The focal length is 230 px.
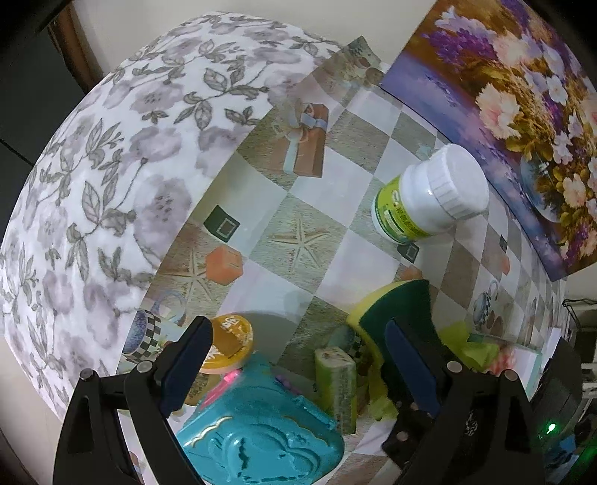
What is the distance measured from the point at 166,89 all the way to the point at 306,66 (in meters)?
0.181

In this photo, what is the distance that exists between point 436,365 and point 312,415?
0.067m

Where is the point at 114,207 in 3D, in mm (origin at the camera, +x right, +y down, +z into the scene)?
(-175, -46, 164)

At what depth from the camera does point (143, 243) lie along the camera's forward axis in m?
0.167

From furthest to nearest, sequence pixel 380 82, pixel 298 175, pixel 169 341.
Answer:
pixel 380 82
pixel 298 175
pixel 169 341

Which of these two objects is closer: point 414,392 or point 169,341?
point 414,392

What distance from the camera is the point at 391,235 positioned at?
184 millimetres

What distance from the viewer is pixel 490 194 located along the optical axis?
0.252 m

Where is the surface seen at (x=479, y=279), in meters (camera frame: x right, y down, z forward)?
(0.232, 0.030, 0.224)

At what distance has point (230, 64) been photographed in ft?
0.677

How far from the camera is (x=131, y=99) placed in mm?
178

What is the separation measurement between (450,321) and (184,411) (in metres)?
0.287

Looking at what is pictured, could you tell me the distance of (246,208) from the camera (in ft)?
0.591

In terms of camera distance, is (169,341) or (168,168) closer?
(169,341)

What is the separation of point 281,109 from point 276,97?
0.152 feet

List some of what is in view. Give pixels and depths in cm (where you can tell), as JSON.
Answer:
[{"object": "flower painting", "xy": [522, 105]}, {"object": "floral tablecloth", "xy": [112, 179], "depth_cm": 16.6}, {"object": "patterned checkered oilcloth", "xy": [309, 239], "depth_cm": 19.2}, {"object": "supplement bottle", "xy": [428, 202], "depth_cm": 13.1}]

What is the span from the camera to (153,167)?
0.176 m

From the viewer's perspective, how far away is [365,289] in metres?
0.195
